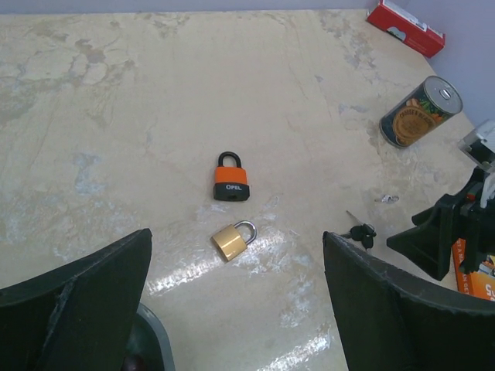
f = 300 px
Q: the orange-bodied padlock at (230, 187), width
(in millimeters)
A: Around 41 millimeters, I'd say.
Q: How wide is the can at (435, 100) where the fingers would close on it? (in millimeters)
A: Just about 70 millimeters.
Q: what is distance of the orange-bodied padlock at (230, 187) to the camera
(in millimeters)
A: Its depth is about 385 millimeters.
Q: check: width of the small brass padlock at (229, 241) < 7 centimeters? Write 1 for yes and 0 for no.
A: 1
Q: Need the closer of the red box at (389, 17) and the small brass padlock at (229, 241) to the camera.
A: The small brass padlock is nearer.
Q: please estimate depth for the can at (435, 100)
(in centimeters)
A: It's about 46.0 centimeters away.
